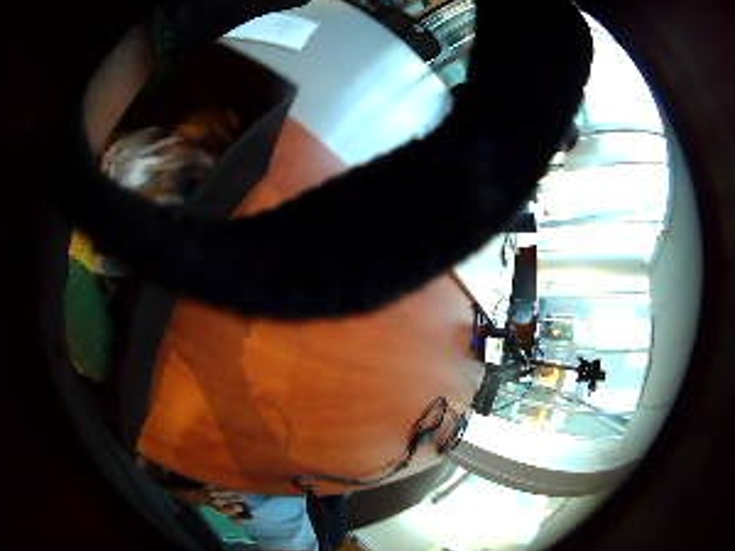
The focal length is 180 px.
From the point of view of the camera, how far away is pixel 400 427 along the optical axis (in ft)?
1.223

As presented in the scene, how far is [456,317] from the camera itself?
0.491 meters

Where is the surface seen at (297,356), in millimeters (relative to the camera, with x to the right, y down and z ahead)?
(-93, 109, 227)

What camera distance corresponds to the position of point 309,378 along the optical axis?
238mm

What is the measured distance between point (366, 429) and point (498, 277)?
2.494ft

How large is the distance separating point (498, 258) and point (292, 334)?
824mm

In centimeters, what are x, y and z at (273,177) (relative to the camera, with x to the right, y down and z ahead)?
(-12.2, -12.6, 20.3)

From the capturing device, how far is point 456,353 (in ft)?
1.681

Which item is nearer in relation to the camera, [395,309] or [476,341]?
[395,309]

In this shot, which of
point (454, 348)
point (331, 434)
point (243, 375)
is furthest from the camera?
point (454, 348)

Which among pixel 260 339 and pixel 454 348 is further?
pixel 454 348

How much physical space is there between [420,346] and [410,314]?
0.091 metres

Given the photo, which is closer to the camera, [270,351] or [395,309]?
[270,351]

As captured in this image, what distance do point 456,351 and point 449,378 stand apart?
0.089m

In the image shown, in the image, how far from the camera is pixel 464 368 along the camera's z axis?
56.6 centimetres

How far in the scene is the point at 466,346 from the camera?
0.557 metres

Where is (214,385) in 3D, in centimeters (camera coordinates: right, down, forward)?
(-18.3, 13.5, 15.8)

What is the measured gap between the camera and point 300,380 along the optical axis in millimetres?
229

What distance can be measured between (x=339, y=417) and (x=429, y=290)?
31.0 centimetres

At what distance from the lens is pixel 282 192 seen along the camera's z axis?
0.212 meters

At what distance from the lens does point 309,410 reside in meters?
0.237

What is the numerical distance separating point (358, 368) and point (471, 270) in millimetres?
418

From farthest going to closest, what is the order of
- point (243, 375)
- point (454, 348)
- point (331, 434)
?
point (454, 348), point (331, 434), point (243, 375)
